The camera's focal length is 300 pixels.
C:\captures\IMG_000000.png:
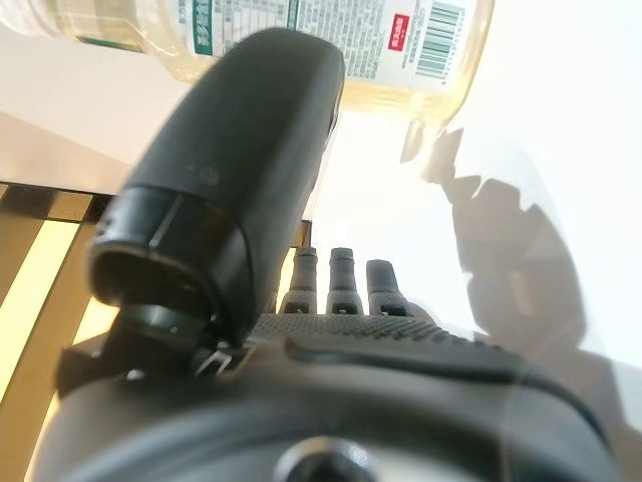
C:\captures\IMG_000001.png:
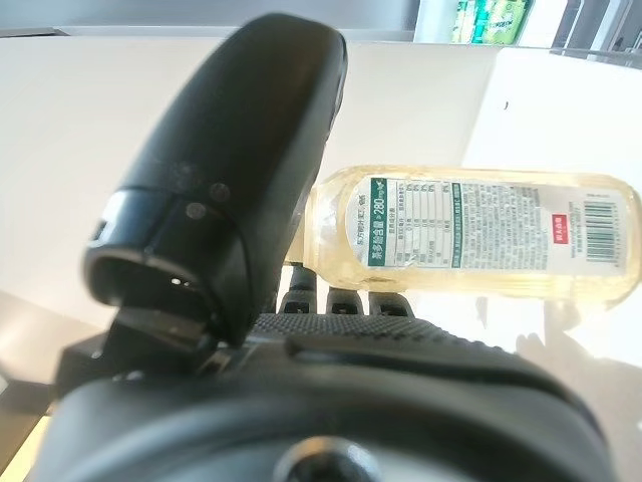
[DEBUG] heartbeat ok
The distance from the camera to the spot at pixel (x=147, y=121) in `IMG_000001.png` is 0.312 meters.
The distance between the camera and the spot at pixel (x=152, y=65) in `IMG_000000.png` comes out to 0.397 meters.
